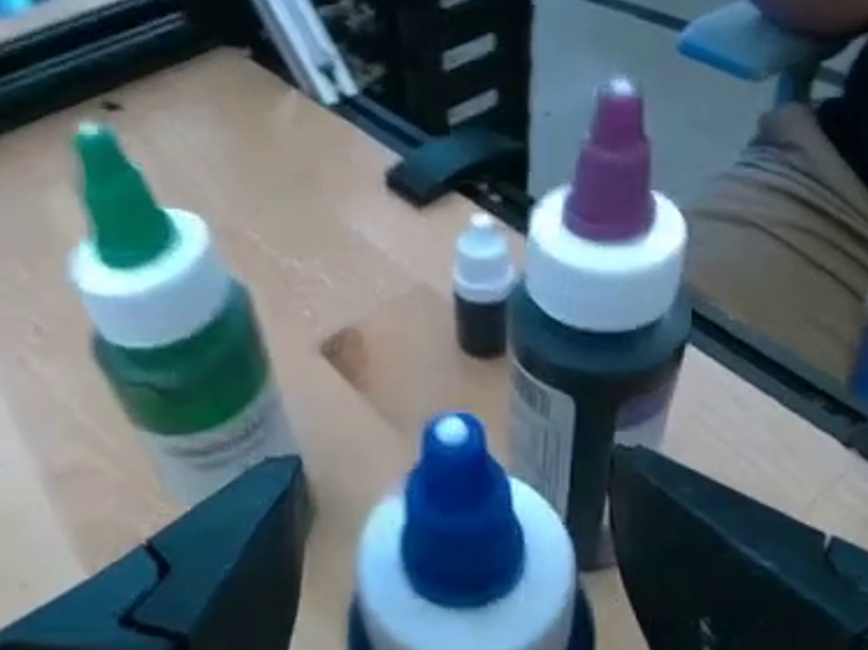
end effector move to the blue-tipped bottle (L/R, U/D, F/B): right: 0 cm; down: 0 cm; back: 3 cm
